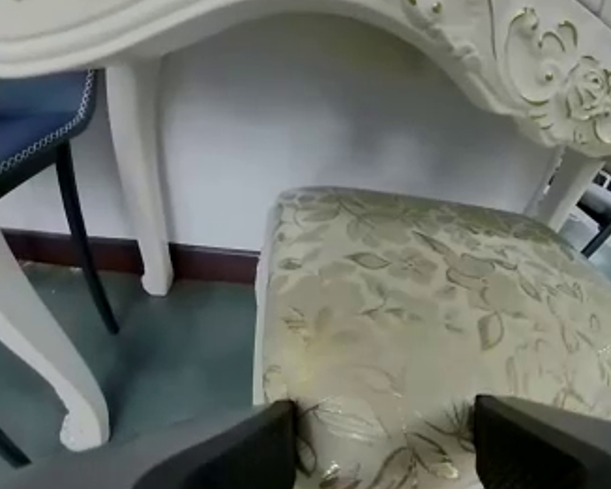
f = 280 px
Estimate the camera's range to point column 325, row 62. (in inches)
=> 18.3 inches
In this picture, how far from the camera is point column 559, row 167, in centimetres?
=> 49.1 centimetres
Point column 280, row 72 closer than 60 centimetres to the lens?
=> yes
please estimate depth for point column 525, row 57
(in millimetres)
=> 107 millimetres
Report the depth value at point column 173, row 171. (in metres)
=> 0.580 metres
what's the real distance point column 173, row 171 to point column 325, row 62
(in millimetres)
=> 359 millimetres
